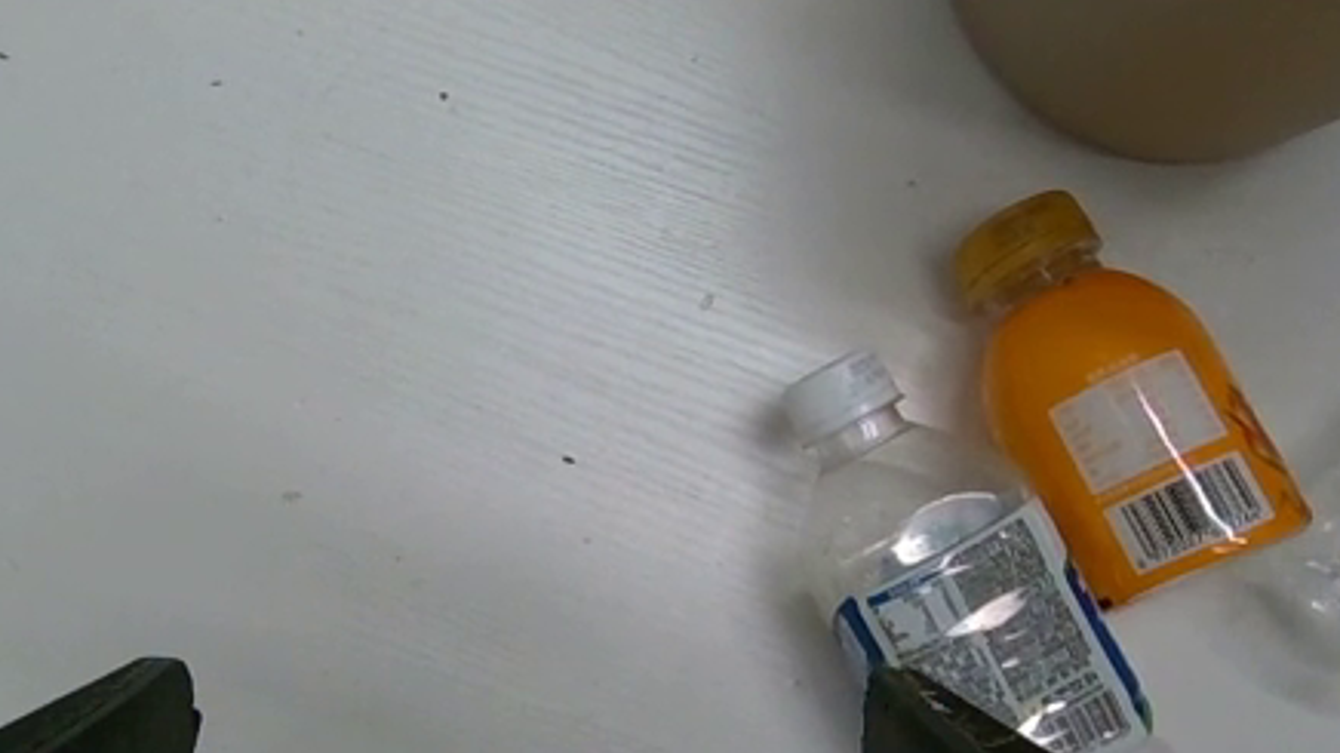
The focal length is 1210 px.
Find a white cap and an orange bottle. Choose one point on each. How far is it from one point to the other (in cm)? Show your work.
White cap: at (843, 391), depth: about 33.4 cm
Orange bottle: at (1117, 407), depth: about 31.9 cm
Gap in the image plane: about 7.0 cm
Depth gap = 33.4 - 31.9 = 1.5 cm
Total distance = sqrt(gap in the image plane^2 + depth gap^2) = sqrt(7.0^2 + 1.5^2) = 7.2 cm
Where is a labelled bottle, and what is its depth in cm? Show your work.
Pixel: (938, 573)
Opposite edges: (844, 639), (1046, 515)
Span in pixels = sqrt((1046 - 844)^2 + (639 - 515)^2) = 237 px
Actual span: about 6.2 cm
Depth = focal length * actual span / span in pixels = 1210 * 6.2 / 237 = 31.7 cm
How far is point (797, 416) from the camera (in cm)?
34.4
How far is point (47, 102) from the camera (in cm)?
37.2
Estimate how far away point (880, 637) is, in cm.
32.3
